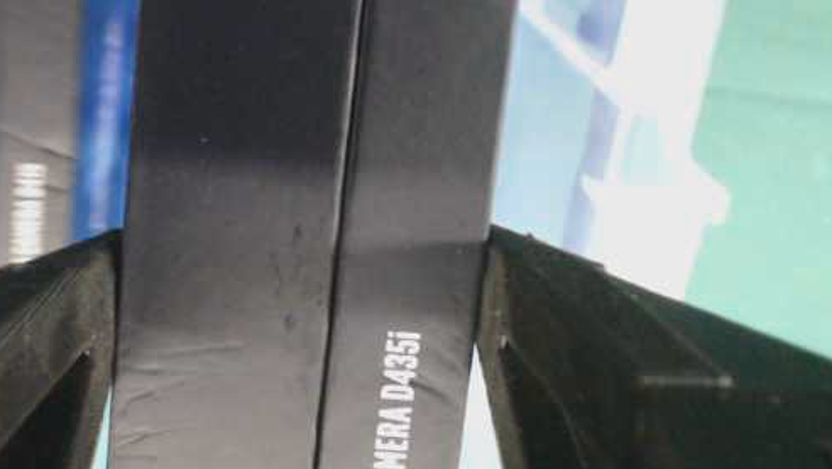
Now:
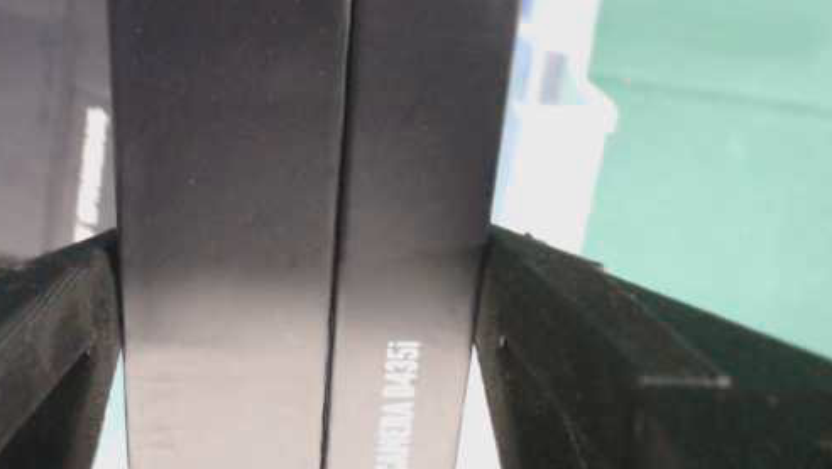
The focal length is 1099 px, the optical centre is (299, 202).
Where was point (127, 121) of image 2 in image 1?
moved
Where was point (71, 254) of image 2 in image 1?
on the gripper
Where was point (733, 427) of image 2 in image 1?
on the gripper
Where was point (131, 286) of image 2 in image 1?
moved
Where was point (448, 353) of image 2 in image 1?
moved
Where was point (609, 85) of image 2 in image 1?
hidden
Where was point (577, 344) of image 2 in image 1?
on the gripper
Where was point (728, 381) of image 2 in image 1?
on the gripper
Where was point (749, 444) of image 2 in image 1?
on the gripper
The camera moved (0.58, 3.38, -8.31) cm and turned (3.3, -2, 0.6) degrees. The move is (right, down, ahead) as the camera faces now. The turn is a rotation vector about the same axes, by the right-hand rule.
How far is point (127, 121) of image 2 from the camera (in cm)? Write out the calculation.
In image 1: it moved, so can't triangulate
Depth ≈ 12.5 cm
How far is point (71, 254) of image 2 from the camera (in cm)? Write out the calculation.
In image 1: it moves with the camera, so can't triangulate
Depth ≈ 13.8 cm
